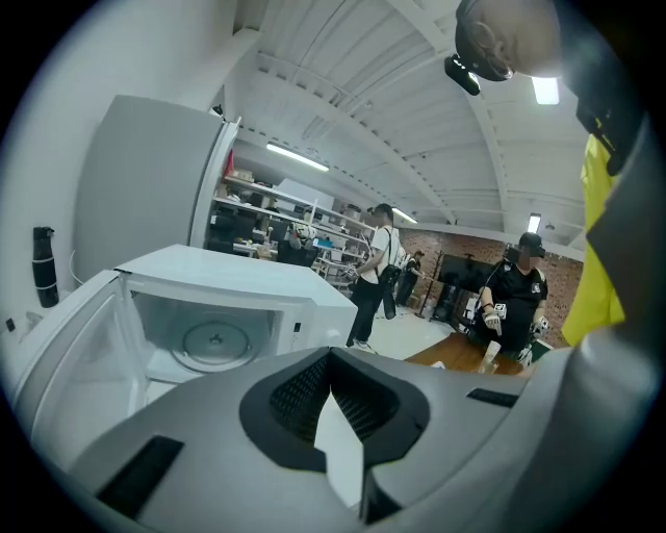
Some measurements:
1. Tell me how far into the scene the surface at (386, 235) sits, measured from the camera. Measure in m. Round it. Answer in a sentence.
Along the camera's viewing axis, the surface at (386, 235) is 1.4 m out.
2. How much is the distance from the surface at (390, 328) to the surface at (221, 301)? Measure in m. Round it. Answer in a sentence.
Measured in 3D, the distance from the surface at (390, 328) to the surface at (221, 301) is 2.8 m.
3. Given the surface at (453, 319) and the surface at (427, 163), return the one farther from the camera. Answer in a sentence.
Ranking the surface at (453, 319) and the surface at (427, 163) by depth, the farther comes out as the surface at (453, 319).
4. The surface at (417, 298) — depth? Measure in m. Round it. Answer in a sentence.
The depth of the surface at (417, 298) is 4.0 m.
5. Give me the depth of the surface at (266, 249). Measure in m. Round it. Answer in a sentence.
The distance from the camera to the surface at (266, 249) is 2.4 m.
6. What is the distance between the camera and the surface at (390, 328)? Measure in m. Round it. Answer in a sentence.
The surface at (390, 328) lies at roughly 2.5 m from the camera.
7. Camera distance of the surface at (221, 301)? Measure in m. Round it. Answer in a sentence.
The distance between the lens and the surface at (221, 301) is 0.2 m.
